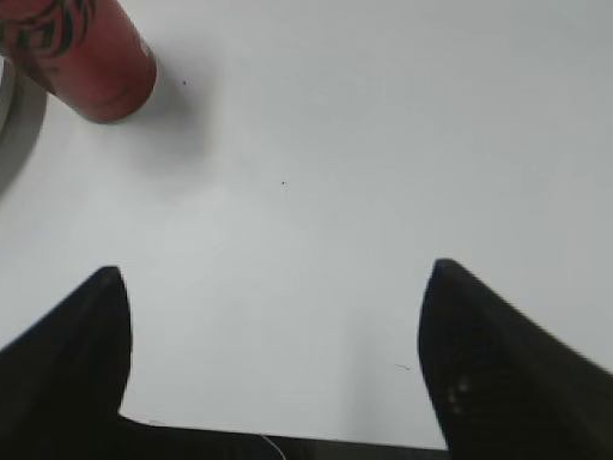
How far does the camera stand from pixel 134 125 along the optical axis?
13.06 inches

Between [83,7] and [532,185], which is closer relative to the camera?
[83,7]

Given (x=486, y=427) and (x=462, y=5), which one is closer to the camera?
(x=486, y=427)

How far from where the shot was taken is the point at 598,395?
0.251ft

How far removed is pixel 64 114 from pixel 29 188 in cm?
4.7

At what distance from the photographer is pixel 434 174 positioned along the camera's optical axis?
319 mm

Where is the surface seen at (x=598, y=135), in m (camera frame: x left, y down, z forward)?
(-0.155, -0.050, 0.319)

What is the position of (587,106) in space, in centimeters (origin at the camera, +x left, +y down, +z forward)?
(-15.1, -6.7, 32.2)

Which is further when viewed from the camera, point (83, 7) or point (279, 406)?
point (279, 406)

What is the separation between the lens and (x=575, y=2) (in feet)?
1.091

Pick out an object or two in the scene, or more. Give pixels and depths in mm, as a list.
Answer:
- cola (42,13): 228 mm

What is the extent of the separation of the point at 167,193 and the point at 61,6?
117 millimetres

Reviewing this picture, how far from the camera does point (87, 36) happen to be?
25.8 cm

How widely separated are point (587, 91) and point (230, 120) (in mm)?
196

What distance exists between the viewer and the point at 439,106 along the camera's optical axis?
1.069ft

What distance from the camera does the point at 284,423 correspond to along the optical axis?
0.299 m

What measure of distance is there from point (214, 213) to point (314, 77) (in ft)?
0.317

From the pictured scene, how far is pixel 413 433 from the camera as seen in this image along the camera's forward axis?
0.971ft
